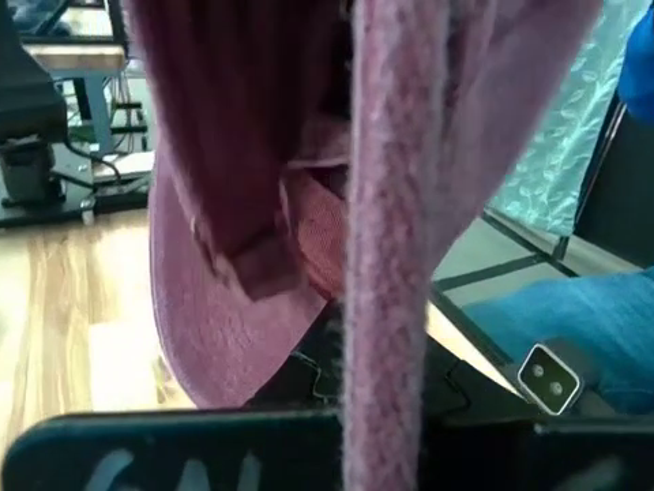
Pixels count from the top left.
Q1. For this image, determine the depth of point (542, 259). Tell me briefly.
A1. The distance from the camera to point (542, 259) is 219.8 cm.

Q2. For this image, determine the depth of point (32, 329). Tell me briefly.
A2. The distance from the camera to point (32, 329) is 39.3 cm.

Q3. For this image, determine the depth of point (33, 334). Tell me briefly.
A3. The distance from the camera to point (33, 334) is 38.7 cm.

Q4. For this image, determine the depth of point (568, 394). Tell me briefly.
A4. The distance from the camera to point (568, 394) is 32.4 cm.

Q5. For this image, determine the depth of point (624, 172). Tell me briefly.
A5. The distance from the camera to point (624, 172) is 200.0 cm.

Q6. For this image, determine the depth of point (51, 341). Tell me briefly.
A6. The distance from the camera to point (51, 341) is 38.2 cm.

